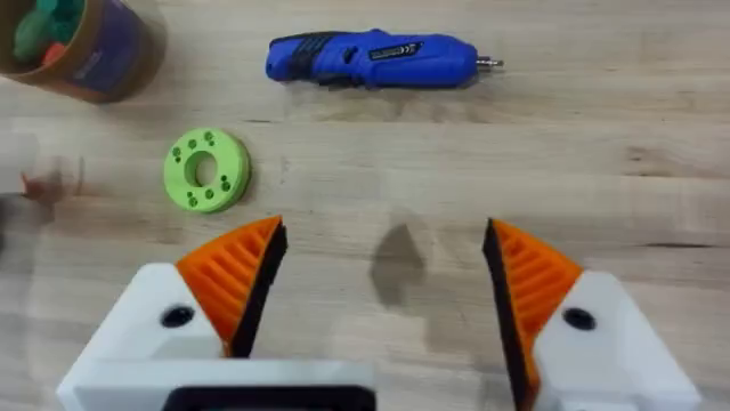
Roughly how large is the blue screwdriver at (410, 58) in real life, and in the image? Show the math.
Actual size ≈ 22.7 cm
Edges: (267, 55), (501, 61)
Size in the image = sqrt((501 - 267)^2 + (61 - 55)^2) = 234 px
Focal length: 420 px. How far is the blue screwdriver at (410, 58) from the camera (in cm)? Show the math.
Depth = focal length * actual size / size in the image = 420 * 22.7 / 234 = 40.7 cm
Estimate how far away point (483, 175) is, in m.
0.393
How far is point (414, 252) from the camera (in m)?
0.396
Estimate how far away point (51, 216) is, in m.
0.480
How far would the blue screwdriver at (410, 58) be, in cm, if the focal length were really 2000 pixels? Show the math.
Depth = focal length * actual size / size in the image = 2000 * 22.7 / 234 = 194.0 cm
